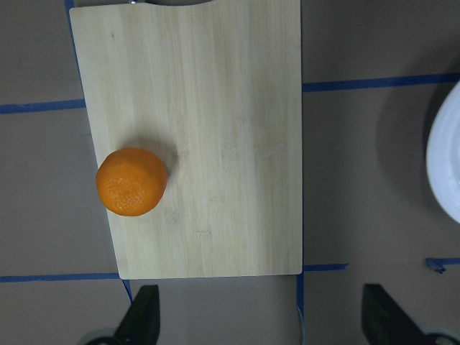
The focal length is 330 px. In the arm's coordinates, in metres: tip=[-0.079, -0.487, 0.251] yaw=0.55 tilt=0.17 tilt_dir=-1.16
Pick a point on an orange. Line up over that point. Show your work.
Orange: at (131, 177)
Spot straight below the gripper: (247, 165)
Gap right in the image ≈ -0.116 m
Gap up in the image ≈ 0.008 m (as if seen from straight overhead; perspective puts the point's pixel below the landing spot)
Image right, in the arm's axes = (cos(yaw), sin(yaw)) = (cos(0.55), sin(0.55)) = (0.853, 0.523)
Image up, in the arm's axes = (-sin(yaw), cos(yaw)) = (-0.523, 0.853)
Move = gap right · image right + gap up · image up = -0.116 · (0.853, 0.523) + 0.008 · (-0.523, 0.853) = (-0.103, -0.054) m
New position = tip + move = (-0.079, -0.487) + (-0.103, -0.054) = (-0.182, -0.541) m
Length of the move = √((-0.103)² + (-0.054)²) = 0.116 m
Lined up already (within 0.02 m)? 0.116 ≥ 0.02, so no
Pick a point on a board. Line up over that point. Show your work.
Board: at (195, 84)
Spot straight below the gripper: (247, 165)
Gap right in the image ≈ -0.056 m
Gap up in the image ≈ 0.096 m
Image right, in the arm's axes = (cos(yaw), sin(yaw)) = (cos(0.55), sin(0.55)) = (0.853, 0.523)
Image up, in the arm's axes = (-sin(yaw), cos(yaw)) = (-0.523, 0.853)
Move = gap right · image right + gap up · image up = -0.056 · (0.853, 0.523) + 0.096 · (-0.523, 0.853) = (-0.098, 0.053) m
New position = tip + move = (-0.079, -0.487) + (-0.098, 0.053) = (-0.177, -0.434) m
Length of the move = √((-0.098)² + 0.053²) = 0.111 m
Lined up already (within 0.02 m)? 0.111 ≥ 0.02, so no
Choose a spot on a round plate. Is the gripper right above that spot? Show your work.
Round plate: at (443, 149)
Spot straight below the gripper: (247, 165)
Gap right in the image ≈ 0.213 m
Gap up in the image ≈ 0.021 m
Image right, in the arm's axes = (cos(yaw), sin(yaw)) = (cos(0.55), sin(0.55)) = (0.853, 0.523)
Image up, in the arm's axes = (-sin(yaw), cos(yaw)) = (-0.523, 0.853)
Move = gap right · image right + gap up · image up = 0.213 · (0.853, 0.523) + 0.021 · (-0.523, 0.853) = (0.171, 0.129) m
New position = tip + move = (-0.079, -0.487) + (0.171, 0.129) = (0.092, -0.358) m
Length of the move = √(0.171² + 0.129²) = 0.214 m
Lined up (within 0.02 m)? 0.214 ≥ 0.02, so no
